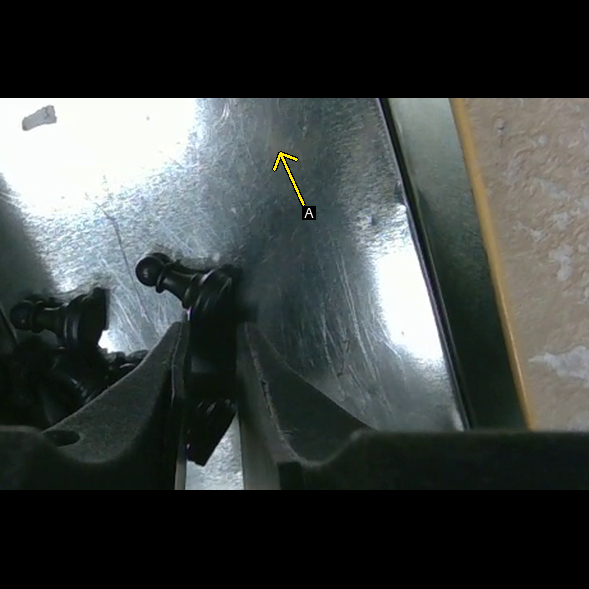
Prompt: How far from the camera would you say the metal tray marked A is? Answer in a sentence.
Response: The image puts the metal tray marked A at a depth of 13.8 cm.

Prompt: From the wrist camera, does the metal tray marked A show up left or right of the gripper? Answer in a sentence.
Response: Aligning the TCP with the metal tray marked A requires a shift to the right.

